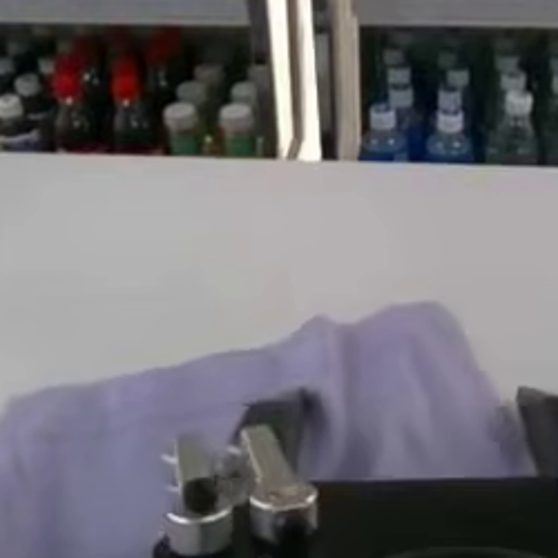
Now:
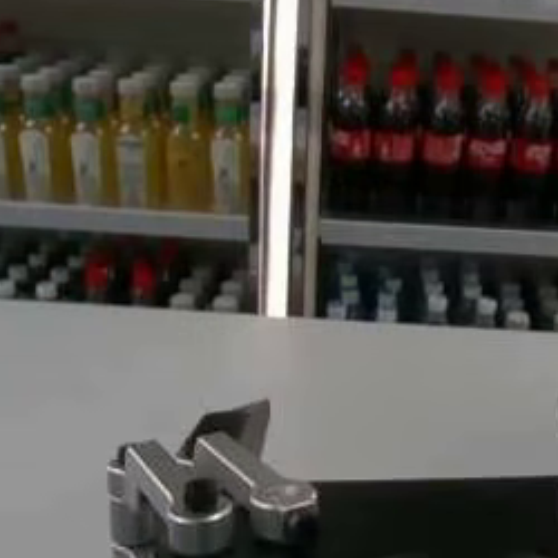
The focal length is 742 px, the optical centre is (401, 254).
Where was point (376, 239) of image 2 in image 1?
[432, 17]
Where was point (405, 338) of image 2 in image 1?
[485, 199]
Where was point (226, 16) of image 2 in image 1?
out of view
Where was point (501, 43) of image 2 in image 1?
out of view
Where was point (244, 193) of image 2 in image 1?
out of view
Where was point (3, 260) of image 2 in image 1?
out of view
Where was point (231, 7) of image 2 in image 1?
out of view
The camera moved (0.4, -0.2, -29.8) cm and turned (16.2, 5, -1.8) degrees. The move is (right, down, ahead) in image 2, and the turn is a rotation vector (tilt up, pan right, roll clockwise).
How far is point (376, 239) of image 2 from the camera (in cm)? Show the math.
Same point in image 1: (432, 17)
Lens distortion: small
Corrected for the turn = (432, 17) rotated by (-16.2, -5, 1.8) degrees = (371, 235)
Shift in x = 371 - 376 = -5 px, too small to triangulate
Depth ≈ 115.7 cm
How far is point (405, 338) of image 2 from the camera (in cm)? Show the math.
Same point in image 1: (485, 199)
Lens distortion: small
Corrected for the turn = (485, 199) rotated by (-16.2, -5, 1.8) degrees = (419, 413)
Shift in y = 413 - 338 = 75 px
Pixels from centre = 413 - 254 = 159 px
Depth = (focal length * move down - pixels from centre * move ahead) / shift = (742 * (-0.2) - 159 * (-29.8)) / 75 = (-148.4 - (-4738.2)) / 75 = 4589.8 / 75 = 61.2 cm
